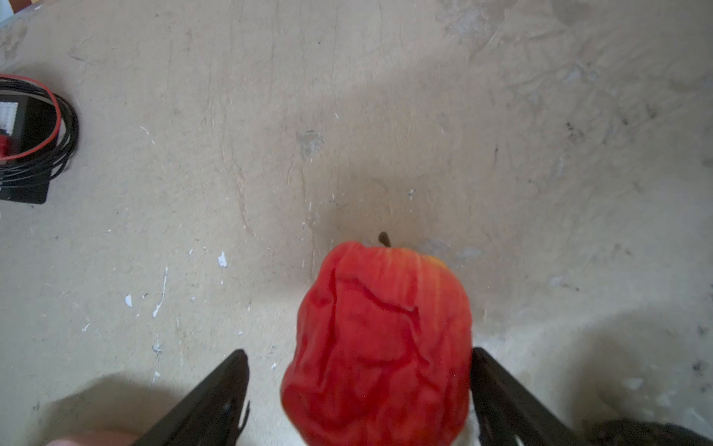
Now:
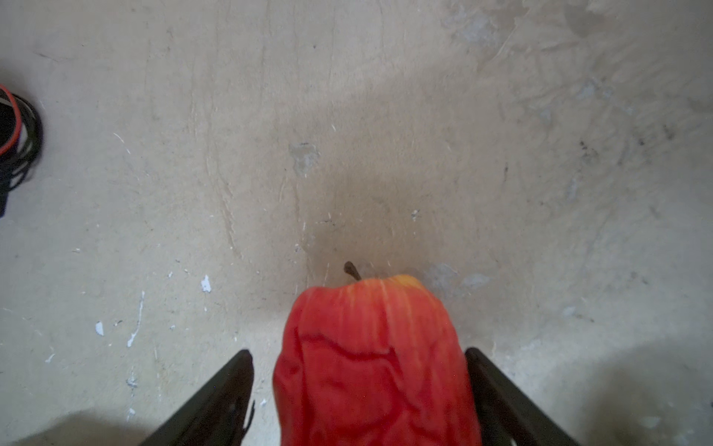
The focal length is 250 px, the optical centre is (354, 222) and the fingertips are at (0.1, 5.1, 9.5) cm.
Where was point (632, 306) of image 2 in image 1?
[616, 275]
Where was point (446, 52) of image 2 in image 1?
[440, 43]
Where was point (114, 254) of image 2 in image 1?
[141, 234]
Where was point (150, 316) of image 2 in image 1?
[173, 289]
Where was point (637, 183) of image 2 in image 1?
[621, 160]
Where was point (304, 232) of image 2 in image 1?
[310, 212]
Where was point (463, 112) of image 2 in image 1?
[456, 99]
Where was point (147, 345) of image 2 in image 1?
[171, 315]
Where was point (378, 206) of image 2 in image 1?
[378, 186]
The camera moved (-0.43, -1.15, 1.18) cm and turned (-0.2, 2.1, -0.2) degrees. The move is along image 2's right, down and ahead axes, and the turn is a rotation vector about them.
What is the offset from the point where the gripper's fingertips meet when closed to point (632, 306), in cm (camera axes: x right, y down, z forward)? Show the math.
Match in image 1: (616, 275)
Lens distortion: small
Corrected for the turn = (616, 275) rotated by (0.2, -2.1, 0.2) degrees = (597, 273)
Shift in x = 597 − 632 = -35 px
Pixels from centre = 597 − 354 = 243 px
Depth = (focal length × move right − pixels from centre × move ahead) ÷ shift = (250 × (-0.43) − 243 × 1.18) ÷ (-35) = (-107.5 − 286.74) ÷ (-35) = -394.24 ÷ (-35) = 11.3 cm
Right of the camera ≈ 12.6 cm
Down from the camera ≈ 3.5 cm
Offset = (right, down, depth) − fingertips = (12.6, 3.5, 11.3) − (0.1, 5.1, 9.5) = (12.5, -1.6, 1.8) cm
Is that point where the fingertips would close? no
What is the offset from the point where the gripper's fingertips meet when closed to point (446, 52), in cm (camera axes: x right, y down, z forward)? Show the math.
Match in image 1: (440, 43)
Lens distortion: small
Corrected for the turn = (440, 43) rotated by (0.2, -2.1, 0.2) degrees = (431, 44)
Shift in x = 431 − 446 = -15 px
Pixels from centre = 431 − 354 = 77 px
Depth = (focal length × move right − pixels from centre × move ahead) ÷ shift = (250 × (-0.43) − 77 × 1.18) ÷ (-15) = (-107.5 − 90.86) ÷ (-15) = -198.36 ÷ (-15) = 13.2 cm
Right of the camera ≈ 4.9 cm
Down from the camera ≈ -8.3 cm
Offset = (right, down, depth) − fingertips = (4.9, -8.3, 13.2) − (0.1, 5.1, 9.5) = (4.8, -13.4, 3.7) cm
Is that point where the fingertips would close? no
